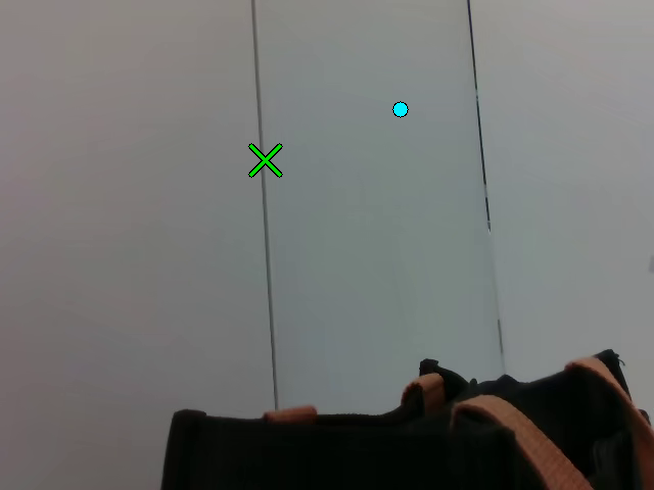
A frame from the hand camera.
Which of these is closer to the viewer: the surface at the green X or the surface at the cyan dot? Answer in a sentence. The surface at the green X is the nearer one.
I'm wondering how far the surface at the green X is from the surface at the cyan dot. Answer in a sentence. It's about 23.0 cm.
